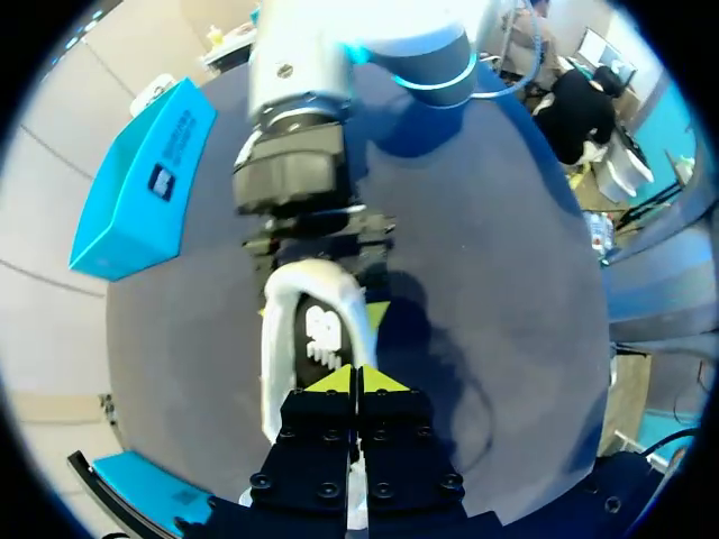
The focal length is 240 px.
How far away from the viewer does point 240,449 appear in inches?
8.84

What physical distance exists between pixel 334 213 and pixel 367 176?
0.454 ft

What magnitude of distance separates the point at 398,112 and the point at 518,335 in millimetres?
359

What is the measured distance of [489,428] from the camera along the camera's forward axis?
199mm

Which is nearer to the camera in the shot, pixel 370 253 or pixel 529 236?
pixel 370 253

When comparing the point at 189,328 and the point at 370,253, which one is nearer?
the point at 370,253

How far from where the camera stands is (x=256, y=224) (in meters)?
0.293

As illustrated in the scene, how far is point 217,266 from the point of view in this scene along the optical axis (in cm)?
28.7

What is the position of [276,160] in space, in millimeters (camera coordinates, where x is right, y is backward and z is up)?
(-45, -117, 64)

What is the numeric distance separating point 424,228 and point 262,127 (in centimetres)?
19.9

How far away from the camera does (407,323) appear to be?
0.241m

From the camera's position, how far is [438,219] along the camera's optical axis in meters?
0.262

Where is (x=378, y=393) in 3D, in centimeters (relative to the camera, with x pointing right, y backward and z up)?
(0.8, -8.7, -4.8)

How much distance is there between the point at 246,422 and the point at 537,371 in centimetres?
36.2

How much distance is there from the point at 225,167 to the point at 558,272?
0.530 metres

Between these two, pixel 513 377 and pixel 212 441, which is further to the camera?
pixel 212 441

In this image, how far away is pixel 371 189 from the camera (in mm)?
282

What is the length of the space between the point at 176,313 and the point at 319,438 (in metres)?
0.340

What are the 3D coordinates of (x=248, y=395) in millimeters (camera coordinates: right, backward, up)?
(-133, -242, -148)

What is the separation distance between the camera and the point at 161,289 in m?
0.296

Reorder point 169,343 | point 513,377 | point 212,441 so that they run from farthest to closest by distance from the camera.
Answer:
point 169,343 → point 212,441 → point 513,377

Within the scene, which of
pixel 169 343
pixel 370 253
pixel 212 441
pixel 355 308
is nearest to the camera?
pixel 355 308

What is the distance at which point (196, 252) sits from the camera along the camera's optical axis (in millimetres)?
299
